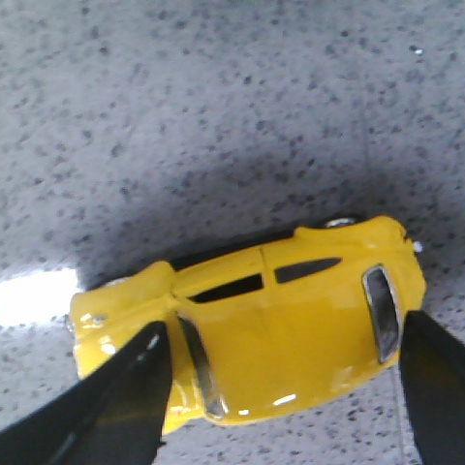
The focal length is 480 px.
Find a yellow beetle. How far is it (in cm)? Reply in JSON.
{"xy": [280, 325], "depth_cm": 11.6}
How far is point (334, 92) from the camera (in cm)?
15.0
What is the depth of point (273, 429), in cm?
16.5
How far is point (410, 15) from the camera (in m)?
0.149
